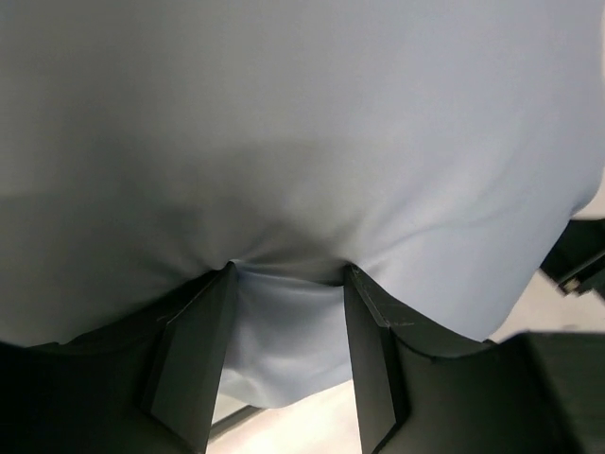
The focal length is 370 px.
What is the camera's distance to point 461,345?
0.07 m

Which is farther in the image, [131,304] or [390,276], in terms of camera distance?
[390,276]

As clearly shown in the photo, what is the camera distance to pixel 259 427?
43.4 cm

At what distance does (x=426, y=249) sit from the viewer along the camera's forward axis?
206 millimetres

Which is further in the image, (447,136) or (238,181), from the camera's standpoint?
(447,136)

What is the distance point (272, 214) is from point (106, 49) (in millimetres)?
72

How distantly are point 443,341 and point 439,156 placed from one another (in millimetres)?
129

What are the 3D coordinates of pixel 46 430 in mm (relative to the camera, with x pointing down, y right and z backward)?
(26, -33, -47)

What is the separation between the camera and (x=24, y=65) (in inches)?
3.36

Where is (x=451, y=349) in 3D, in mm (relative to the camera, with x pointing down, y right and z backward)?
(22, 27, -67)

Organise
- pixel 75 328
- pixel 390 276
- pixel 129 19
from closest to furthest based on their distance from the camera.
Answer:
pixel 129 19, pixel 75 328, pixel 390 276

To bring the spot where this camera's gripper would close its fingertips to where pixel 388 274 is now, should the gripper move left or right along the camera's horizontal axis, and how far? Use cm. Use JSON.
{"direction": "right", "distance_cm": 5.1}

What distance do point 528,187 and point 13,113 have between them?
28.1cm

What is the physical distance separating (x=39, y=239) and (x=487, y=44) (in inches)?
7.54

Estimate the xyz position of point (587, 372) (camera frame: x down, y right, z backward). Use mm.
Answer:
(12, 24, -32)

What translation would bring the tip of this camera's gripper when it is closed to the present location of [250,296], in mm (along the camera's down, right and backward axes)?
(10, -15, -2)

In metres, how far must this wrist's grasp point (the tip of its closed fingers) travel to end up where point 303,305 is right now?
0.03

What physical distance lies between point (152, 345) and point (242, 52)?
0.277ft

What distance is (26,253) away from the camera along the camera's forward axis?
0.333 feet

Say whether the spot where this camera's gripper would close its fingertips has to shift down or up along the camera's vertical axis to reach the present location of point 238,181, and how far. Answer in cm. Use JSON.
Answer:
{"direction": "up", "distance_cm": 3.3}

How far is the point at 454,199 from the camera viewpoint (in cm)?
20.5

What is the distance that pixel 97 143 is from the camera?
100mm

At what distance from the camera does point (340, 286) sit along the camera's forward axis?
173 mm

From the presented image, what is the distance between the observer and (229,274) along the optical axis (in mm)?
133

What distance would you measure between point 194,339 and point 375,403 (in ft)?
0.16

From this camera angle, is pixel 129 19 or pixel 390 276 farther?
pixel 390 276

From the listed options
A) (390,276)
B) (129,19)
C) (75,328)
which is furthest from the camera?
(390,276)
